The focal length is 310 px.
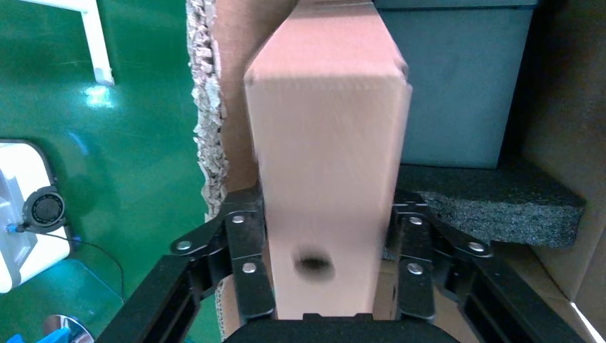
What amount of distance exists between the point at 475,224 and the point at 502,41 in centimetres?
18.9

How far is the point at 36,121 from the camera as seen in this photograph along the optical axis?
46.0cm

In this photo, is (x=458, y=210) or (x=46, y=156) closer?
(x=458, y=210)

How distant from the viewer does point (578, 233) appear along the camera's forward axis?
0.282 m

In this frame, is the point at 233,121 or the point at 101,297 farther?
the point at 101,297

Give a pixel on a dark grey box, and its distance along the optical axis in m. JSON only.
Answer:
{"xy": [457, 92], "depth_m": 0.342}

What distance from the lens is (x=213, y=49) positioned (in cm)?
17.4

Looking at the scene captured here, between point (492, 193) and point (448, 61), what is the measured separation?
0.481 feet

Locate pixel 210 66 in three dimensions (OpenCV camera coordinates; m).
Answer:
(-0.053, -0.062, 0.177)

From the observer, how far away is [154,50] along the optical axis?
36.5 cm

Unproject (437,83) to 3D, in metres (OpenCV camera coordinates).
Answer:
(0.149, -0.101, 0.343)

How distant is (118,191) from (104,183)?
0.025 m

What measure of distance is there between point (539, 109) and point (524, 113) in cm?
3.1

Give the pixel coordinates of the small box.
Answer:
(325, 164)

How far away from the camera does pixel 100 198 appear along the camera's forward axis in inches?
19.33

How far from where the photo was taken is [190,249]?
0.111 metres

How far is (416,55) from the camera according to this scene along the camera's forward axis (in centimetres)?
33.8

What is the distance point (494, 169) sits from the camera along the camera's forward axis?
35.8 cm

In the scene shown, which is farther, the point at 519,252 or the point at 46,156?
the point at 46,156
